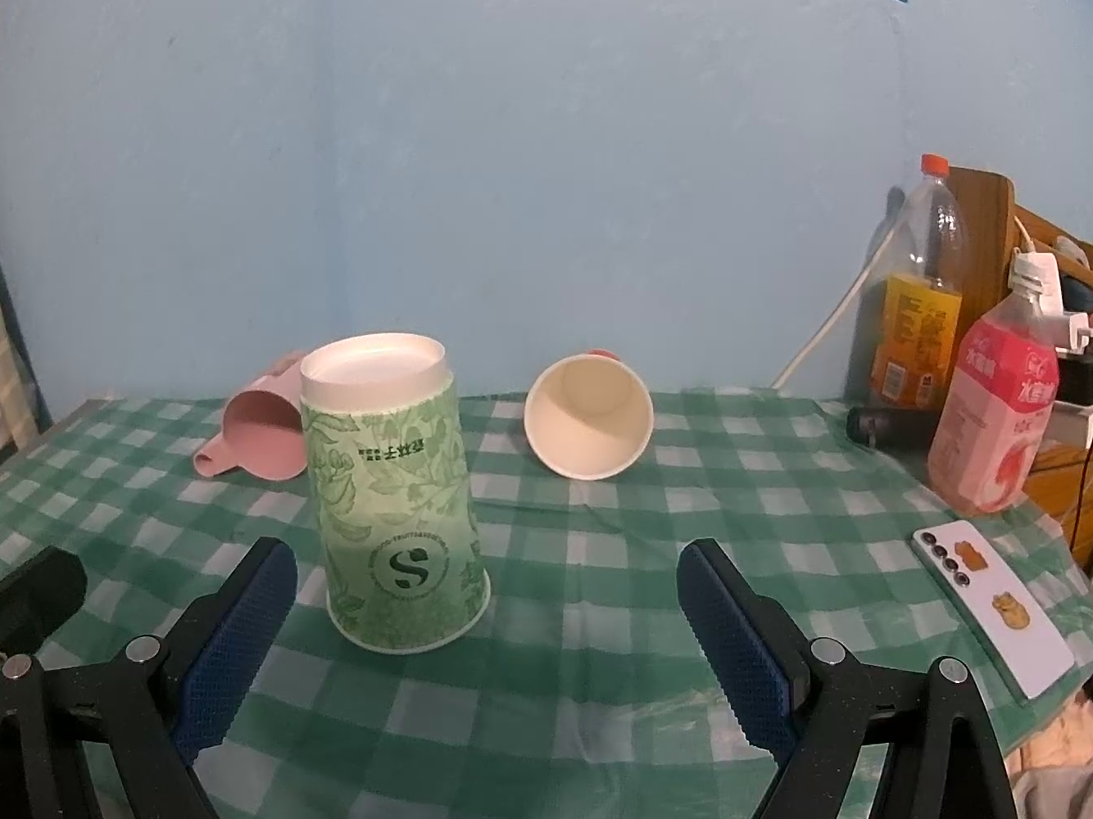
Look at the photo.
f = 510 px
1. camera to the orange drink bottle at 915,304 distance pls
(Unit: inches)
~13 inches
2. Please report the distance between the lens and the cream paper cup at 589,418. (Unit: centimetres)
~41 centimetres
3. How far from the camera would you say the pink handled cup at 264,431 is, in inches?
~15 inches
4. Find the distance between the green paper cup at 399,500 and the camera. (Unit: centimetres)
~19 centimetres
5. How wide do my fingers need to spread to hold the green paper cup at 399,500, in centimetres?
~7 centimetres
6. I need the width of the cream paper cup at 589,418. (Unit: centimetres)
~9 centimetres
